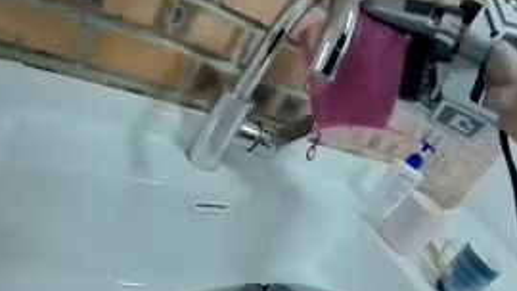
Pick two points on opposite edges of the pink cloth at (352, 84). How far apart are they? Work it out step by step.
Real size ≈ 12.4 cm
Endpoints: (345, 124), (367, 15)
Apparent size = √((367 - 345)² + (124 - 15)²) = 111 px
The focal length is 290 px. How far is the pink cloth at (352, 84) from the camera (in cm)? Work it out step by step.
Depth = focal length · real size / apparent size = 290 · 12.4 / 111 = 32.4 cm
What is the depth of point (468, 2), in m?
0.235
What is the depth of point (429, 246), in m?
0.479
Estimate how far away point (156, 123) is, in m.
0.359
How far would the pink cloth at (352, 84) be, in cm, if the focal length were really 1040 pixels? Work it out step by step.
Depth = focal length · real size / apparent size = 1040 · 12.4 / 111 = 116.2 cm
